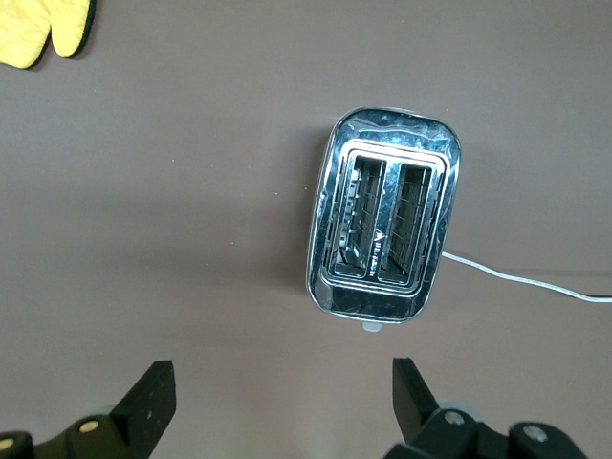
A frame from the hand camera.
From where this photo was taken, how far away is the toaster? (in cm) Return JSON. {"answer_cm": 42.7}
What would you say the width of the toaster is? (in cm) Return JSON. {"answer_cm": 15.7}
how long the toaster in real life
(in cm) Return JSON. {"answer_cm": 24.7}
